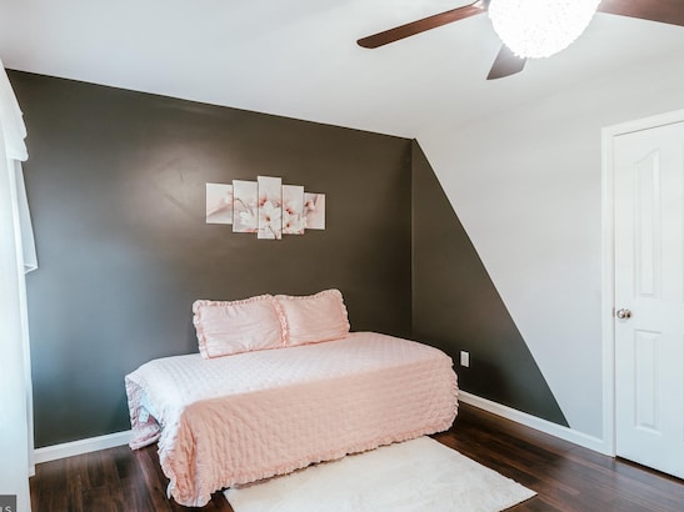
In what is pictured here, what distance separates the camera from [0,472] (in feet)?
5.37

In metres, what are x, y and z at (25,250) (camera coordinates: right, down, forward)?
(-1.83, -0.03, 2.37)

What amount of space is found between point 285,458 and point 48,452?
5.16 feet

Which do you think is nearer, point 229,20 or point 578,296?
point 229,20

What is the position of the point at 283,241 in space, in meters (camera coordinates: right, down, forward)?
(-0.51, -0.12, 3.61)

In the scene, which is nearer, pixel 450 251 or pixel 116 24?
pixel 116 24

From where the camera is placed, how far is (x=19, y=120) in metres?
2.00

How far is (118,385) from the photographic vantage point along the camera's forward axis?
9.43ft

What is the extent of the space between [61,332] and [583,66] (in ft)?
12.2

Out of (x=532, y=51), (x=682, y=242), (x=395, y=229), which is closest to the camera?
(x=532, y=51)

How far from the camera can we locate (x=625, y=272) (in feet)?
8.90

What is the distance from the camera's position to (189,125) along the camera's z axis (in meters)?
3.14

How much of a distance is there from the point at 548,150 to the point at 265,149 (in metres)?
2.19

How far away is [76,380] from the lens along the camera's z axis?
9.01ft

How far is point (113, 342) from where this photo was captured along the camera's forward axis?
113 inches

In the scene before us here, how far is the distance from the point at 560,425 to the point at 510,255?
129cm

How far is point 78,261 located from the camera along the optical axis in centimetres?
276

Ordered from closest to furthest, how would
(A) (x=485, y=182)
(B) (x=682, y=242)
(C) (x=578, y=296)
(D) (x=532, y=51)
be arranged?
(D) (x=532, y=51) → (B) (x=682, y=242) → (C) (x=578, y=296) → (A) (x=485, y=182)

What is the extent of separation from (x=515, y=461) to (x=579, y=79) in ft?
8.23

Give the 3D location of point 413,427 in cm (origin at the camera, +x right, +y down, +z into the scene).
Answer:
(49, 118, 290)

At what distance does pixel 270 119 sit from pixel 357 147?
2.94 feet

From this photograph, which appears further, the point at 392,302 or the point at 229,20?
the point at 392,302

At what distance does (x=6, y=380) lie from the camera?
1.66m
